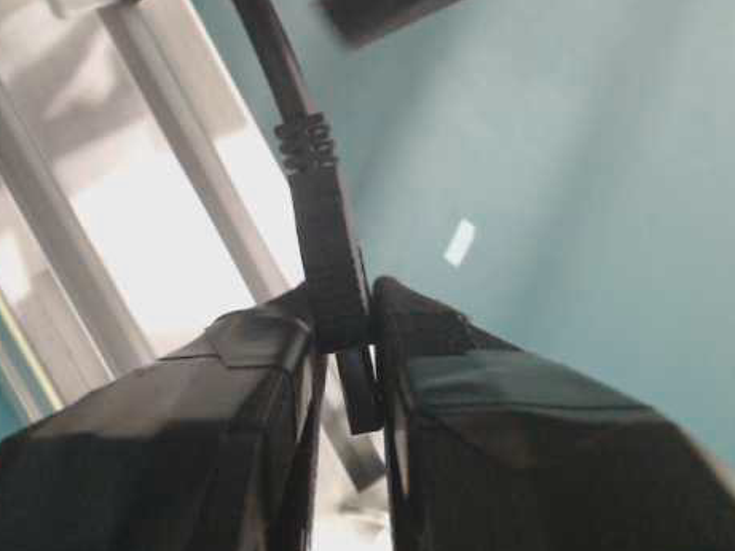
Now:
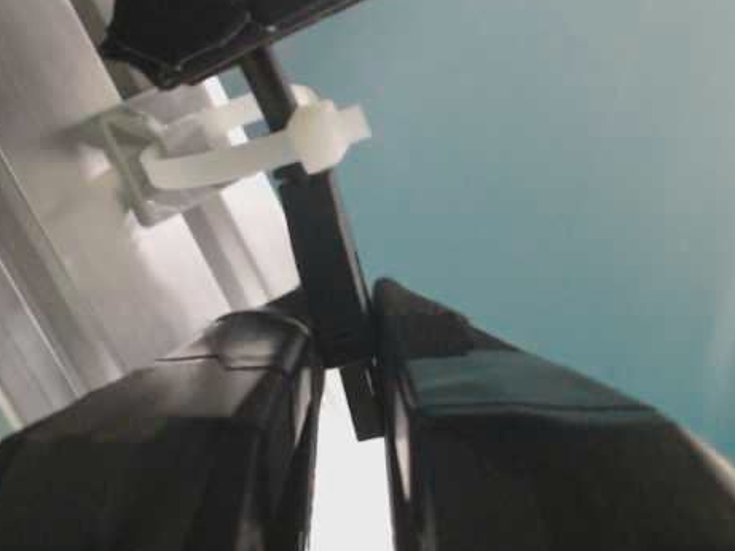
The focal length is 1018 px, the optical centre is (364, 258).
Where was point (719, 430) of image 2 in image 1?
out of view
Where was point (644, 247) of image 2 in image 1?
out of view
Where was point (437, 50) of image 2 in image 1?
[605, 350]
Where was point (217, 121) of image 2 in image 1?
hidden
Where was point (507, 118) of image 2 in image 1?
[673, 403]
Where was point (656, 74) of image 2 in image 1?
out of view
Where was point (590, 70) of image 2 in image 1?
out of view
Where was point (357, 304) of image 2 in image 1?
on the gripper
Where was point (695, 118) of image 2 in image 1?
out of view
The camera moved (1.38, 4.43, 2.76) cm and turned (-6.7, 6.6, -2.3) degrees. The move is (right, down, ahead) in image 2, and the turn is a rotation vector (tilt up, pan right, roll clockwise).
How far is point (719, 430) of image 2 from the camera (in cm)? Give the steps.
In image 1: out of view, so can't triangulate
Estimated depth ~ 30.2 cm
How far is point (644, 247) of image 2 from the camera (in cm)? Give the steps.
In image 1: out of view, so can't triangulate
Estimated depth ~ 28.6 cm
